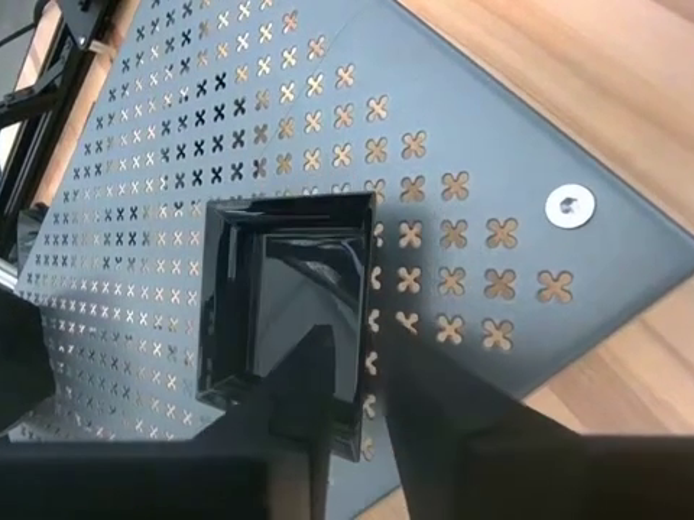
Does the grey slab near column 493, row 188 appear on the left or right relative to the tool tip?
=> right
